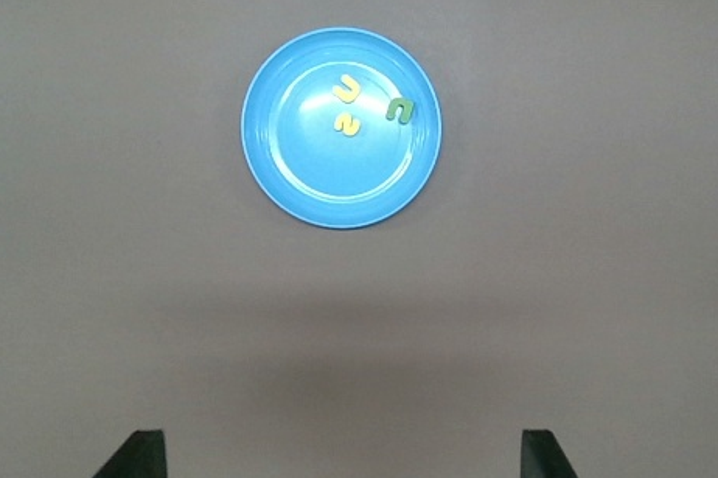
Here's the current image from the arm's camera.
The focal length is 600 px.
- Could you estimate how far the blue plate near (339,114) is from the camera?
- Approximately 61.3 centimetres
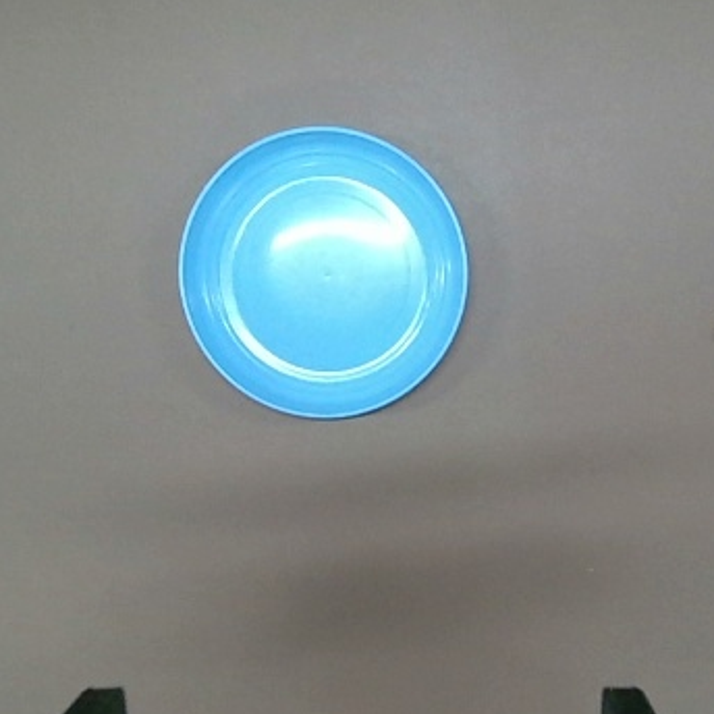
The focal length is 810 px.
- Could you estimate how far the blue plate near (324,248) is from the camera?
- Approximately 56.6 centimetres
